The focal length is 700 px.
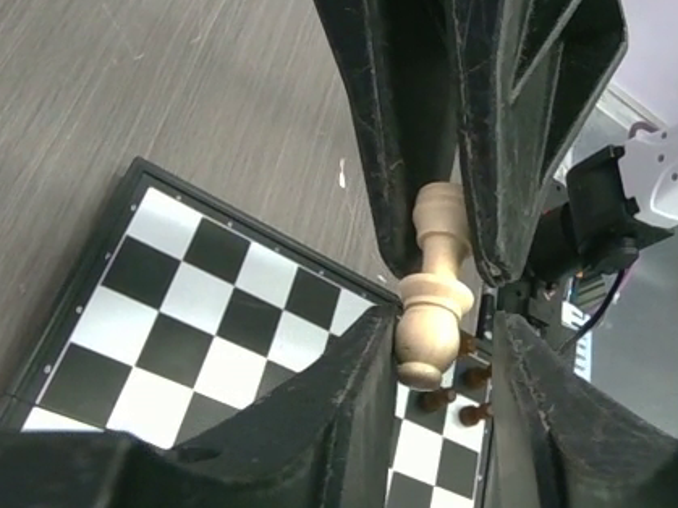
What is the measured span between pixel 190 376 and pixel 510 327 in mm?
327

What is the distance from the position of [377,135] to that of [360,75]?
1.3 centimetres

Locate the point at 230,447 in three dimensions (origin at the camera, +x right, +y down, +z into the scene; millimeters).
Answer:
(-11, 21, 79)

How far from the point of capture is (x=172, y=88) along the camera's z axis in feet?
1.680

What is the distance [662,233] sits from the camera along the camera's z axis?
515 millimetres

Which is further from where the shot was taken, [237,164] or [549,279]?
[549,279]

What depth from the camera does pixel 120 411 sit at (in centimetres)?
40.0

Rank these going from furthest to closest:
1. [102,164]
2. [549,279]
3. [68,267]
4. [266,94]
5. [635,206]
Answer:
[549,279]
[266,94]
[635,206]
[102,164]
[68,267]

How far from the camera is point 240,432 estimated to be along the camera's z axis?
0.266ft

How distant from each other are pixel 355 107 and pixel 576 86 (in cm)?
5.7

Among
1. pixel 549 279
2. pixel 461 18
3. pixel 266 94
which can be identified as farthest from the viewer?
pixel 549 279

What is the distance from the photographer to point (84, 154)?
464mm

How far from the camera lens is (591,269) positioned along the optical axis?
1.843 feet

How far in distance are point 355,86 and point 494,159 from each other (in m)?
0.034

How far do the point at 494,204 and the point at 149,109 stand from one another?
40.7cm

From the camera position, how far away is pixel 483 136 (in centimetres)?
13.2

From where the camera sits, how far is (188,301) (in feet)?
1.443

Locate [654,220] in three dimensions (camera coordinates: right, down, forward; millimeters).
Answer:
(238, -25, 497)

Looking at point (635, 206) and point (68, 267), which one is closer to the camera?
point (68, 267)

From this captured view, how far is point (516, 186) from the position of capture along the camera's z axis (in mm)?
139

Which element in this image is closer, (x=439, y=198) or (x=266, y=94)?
(x=439, y=198)

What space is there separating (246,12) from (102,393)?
0.321 meters

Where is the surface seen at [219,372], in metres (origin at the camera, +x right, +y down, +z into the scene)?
(-0.068, 0.070, 0.434)
